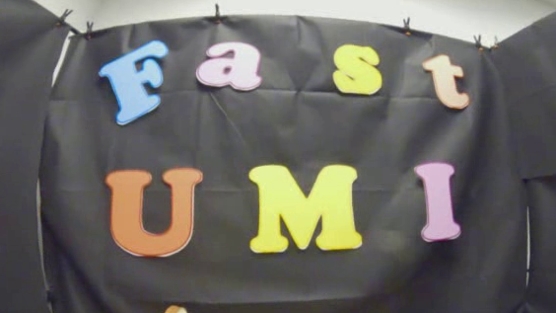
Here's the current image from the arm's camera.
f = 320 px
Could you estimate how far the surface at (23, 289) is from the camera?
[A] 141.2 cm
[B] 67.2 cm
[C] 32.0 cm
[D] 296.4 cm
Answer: [B]
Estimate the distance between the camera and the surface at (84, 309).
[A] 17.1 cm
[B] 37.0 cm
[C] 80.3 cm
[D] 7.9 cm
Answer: [C]
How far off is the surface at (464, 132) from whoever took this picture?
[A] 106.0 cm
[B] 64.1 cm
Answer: [A]
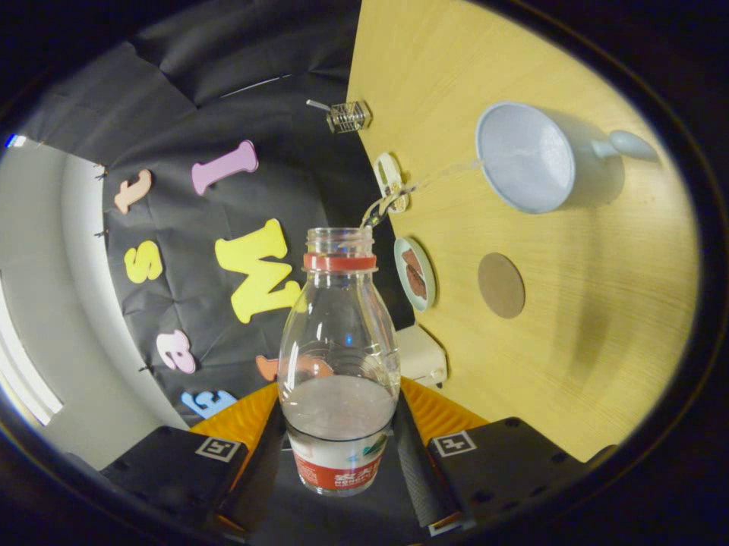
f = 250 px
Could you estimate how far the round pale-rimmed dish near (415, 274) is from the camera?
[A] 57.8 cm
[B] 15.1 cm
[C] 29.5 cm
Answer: [A]
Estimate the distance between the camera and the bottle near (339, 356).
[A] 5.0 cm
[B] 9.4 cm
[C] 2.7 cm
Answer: [B]
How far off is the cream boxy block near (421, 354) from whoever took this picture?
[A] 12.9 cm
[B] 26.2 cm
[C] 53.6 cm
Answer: [C]
